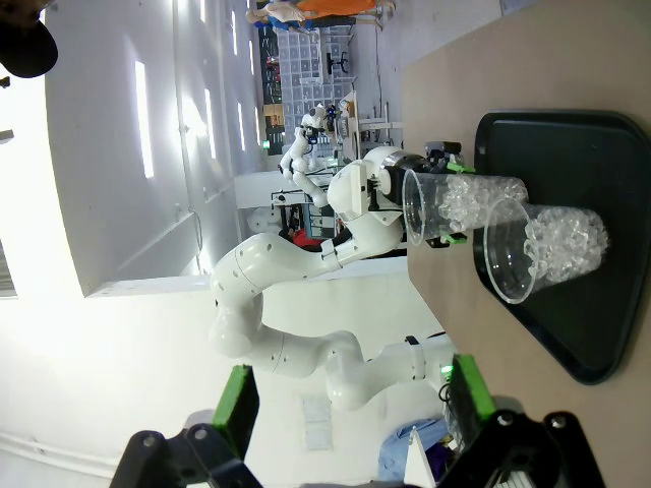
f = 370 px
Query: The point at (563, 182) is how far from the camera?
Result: 0.370 m
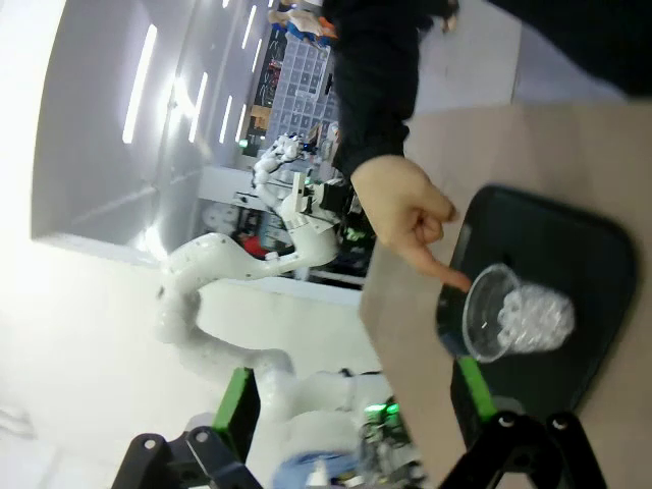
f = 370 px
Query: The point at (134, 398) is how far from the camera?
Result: 1.112 m
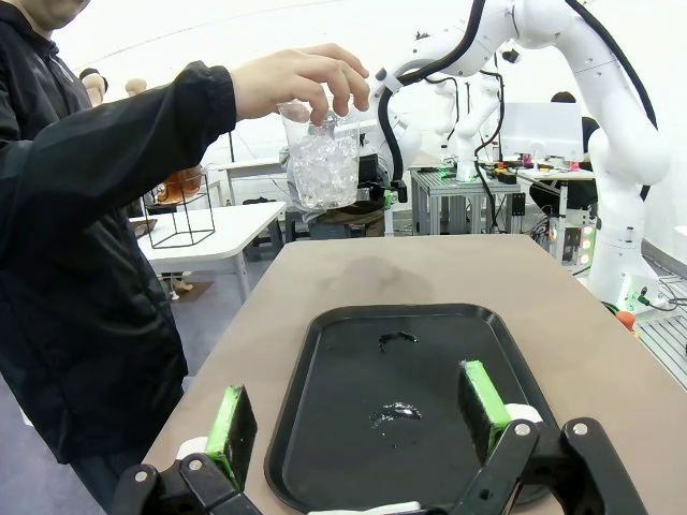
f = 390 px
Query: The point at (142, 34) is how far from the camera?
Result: 3.357 m
